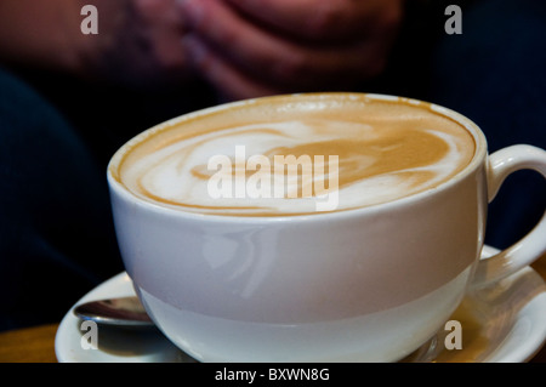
<question>I need the actual distance from the spoon bowl at pixel (115, 312) to the latte art swirl at pixel (312, 153), not the on-screen one. Answer in inches. A rough figure will do. Say it as you would aloud.</question>
<answer>three inches</answer>
<question>Tell me how far into the scene the spoon bowl sits, measured from the camera. Answer in inches. A rough figure will do. Say it as you would aloud.</question>
<answer>thirteen inches</answer>
<question>Could you estimate how far the latte art swirl is from the camera? Answer in inches. A rough figure will do. Say it as you would aloud.</question>
<answer>twelve inches</answer>
<question>Measure the spot at (498, 271) to the spot at (377, 182), straight line. Answer in inches. A rough figure will do. Say it as you would aloud.</question>
<answer>two inches</answer>
